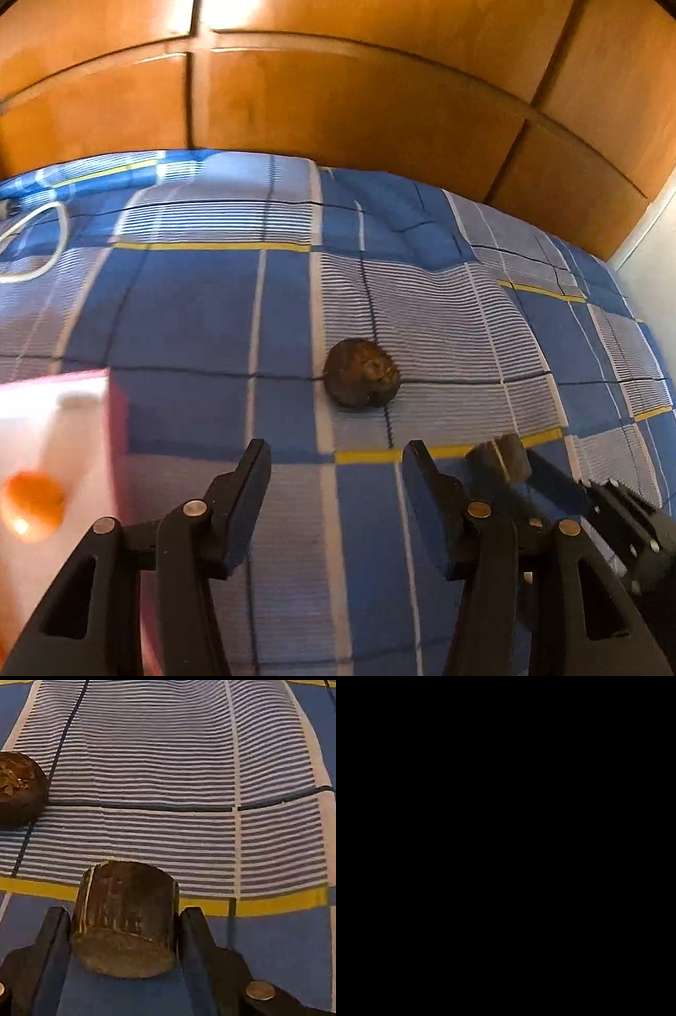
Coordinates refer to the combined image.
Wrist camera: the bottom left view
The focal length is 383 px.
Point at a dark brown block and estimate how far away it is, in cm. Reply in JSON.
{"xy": [125, 919], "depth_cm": 10.3}
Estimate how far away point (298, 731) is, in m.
0.163
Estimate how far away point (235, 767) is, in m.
0.174
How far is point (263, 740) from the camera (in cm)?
17.1
